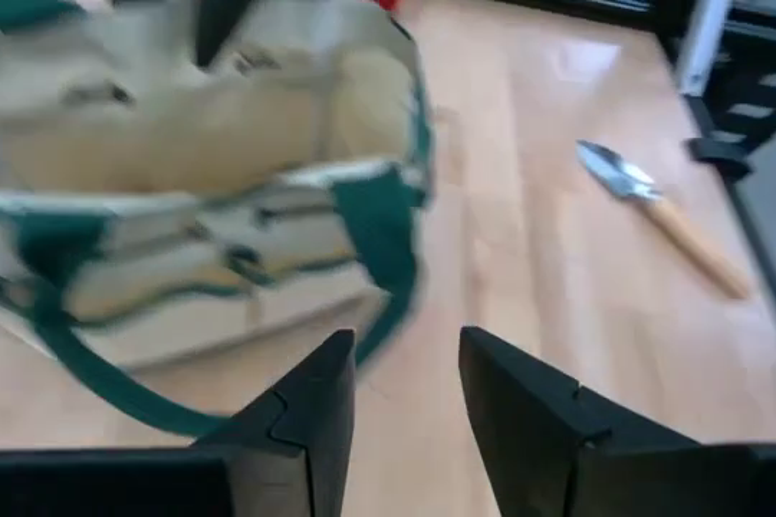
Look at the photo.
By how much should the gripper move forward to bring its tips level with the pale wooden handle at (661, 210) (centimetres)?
26.7
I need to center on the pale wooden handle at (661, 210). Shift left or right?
right
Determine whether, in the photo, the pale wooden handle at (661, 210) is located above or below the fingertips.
above
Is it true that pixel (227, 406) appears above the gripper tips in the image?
no
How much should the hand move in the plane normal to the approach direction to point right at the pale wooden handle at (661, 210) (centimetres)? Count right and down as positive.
(23.1, 3.1)
